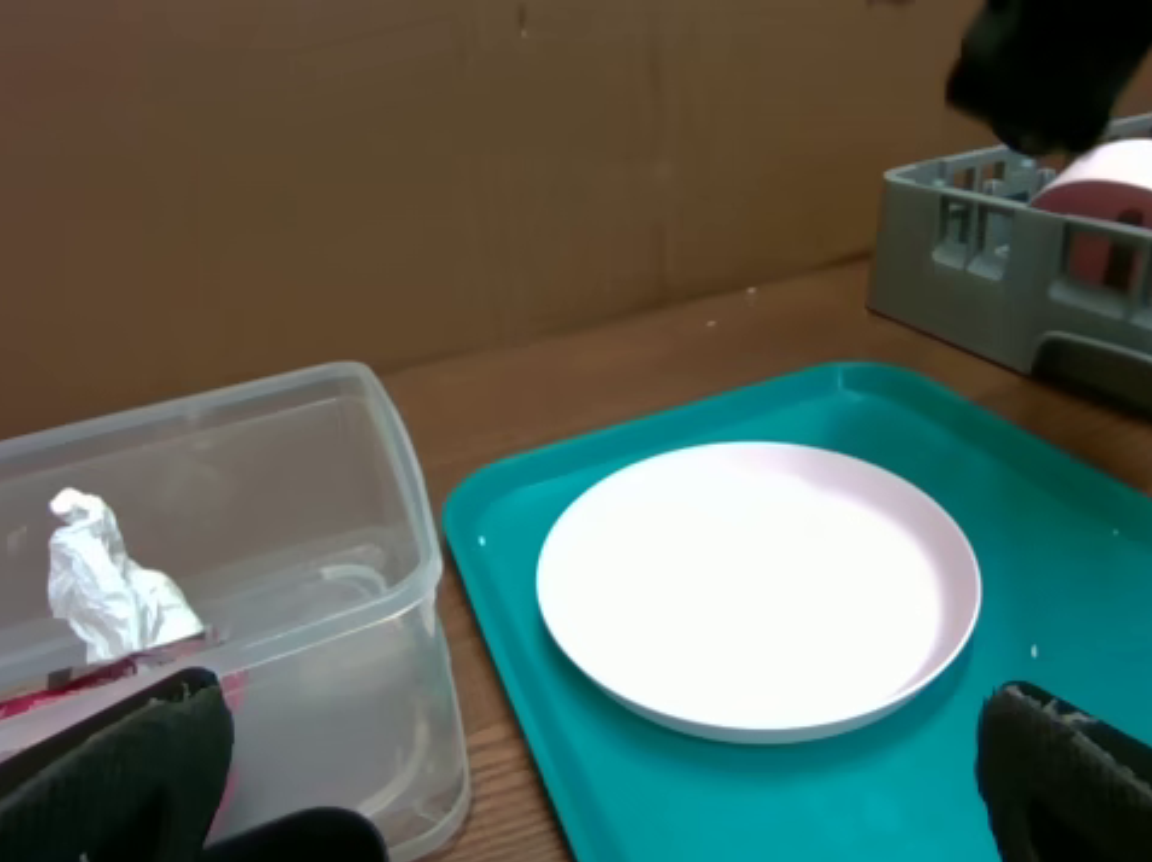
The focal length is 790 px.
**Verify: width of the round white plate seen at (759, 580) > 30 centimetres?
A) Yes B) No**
B)

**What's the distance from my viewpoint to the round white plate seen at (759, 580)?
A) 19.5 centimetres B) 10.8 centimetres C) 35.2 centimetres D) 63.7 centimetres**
C)

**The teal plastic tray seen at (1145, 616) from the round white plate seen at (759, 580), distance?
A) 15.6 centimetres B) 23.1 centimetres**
A)

